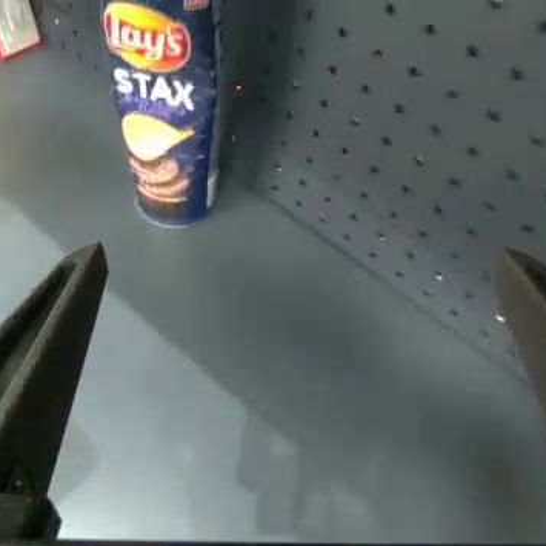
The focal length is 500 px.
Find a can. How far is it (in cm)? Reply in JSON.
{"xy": [162, 45], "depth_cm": 27.9}
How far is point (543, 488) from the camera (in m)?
0.34
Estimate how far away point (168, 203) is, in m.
0.38
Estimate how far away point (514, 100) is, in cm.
25.7
